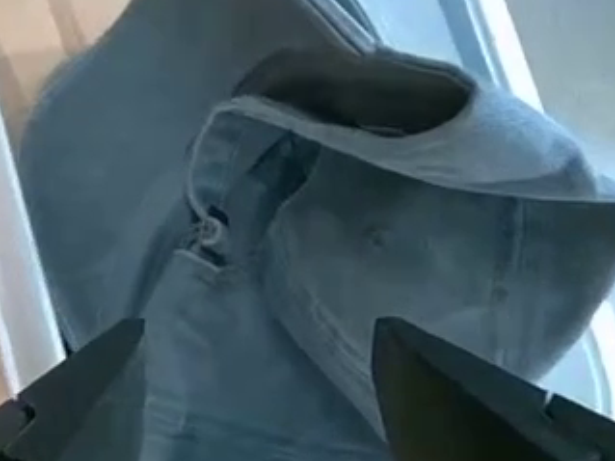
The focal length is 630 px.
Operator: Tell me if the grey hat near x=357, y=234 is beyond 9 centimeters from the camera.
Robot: Yes
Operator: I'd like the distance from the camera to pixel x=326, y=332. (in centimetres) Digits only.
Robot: 21.0
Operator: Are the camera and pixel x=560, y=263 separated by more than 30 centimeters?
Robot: No
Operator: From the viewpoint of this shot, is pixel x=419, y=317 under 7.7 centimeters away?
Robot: No
